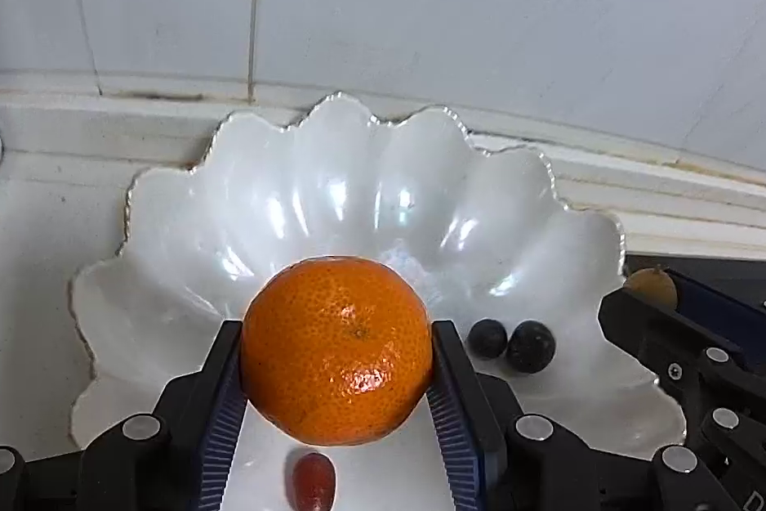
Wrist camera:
(1) If the two objects were slid sideways until they lined up along the camera's line of sight, which would block the other from view, the mandarin at (335, 333) or the dark berry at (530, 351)?
1: the mandarin
2: the dark berry
Solution: 1
(2) With the camera turning leftward, would whatever is at the centre of the current view leave the shot later or earlier than the dark berry?
1: earlier
2: later
Solution: 2
(3) Would the dark berry be on the right or left hand side of a person looking over the camera's shoulder?
1: right
2: left
Solution: 1
(4) By the rule that equal-sized things look smaller with distance, which of two equal-sized objects at these positions would seem smallest, the dark berry or the mandarin at (335, 333)?
1: the dark berry
2: the mandarin
Solution: 1
